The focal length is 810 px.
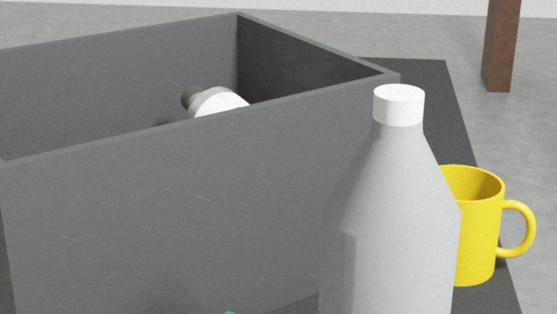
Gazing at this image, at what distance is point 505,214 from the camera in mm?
2761

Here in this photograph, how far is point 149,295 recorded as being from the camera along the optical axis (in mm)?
718

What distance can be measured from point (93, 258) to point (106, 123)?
1.050 ft

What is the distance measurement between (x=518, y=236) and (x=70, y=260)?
2.189 m

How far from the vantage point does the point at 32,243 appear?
2.081ft

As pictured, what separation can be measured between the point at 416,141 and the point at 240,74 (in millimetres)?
579

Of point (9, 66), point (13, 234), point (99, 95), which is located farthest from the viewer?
point (99, 95)

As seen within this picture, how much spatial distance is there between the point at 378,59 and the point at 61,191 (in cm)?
103.6

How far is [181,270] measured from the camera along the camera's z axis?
0.730 metres

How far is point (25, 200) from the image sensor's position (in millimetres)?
618

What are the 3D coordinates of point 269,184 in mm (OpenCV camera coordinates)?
(-8, 25, 755)

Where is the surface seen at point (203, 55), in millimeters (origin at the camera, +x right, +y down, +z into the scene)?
(-93, -126, 1007)

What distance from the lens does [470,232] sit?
830 mm

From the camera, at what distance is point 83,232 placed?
25.87 inches

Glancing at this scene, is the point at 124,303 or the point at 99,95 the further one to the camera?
the point at 99,95

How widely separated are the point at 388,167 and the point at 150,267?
11.86 inches

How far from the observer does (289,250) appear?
31.46 inches

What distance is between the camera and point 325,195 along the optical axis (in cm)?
80.1

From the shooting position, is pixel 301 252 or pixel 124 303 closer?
pixel 124 303

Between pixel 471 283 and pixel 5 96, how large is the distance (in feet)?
1.767

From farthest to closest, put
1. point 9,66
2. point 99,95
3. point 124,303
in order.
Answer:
1. point 99,95
2. point 9,66
3. point 124,303

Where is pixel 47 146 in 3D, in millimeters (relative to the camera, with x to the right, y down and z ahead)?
(-264, -12, 930)
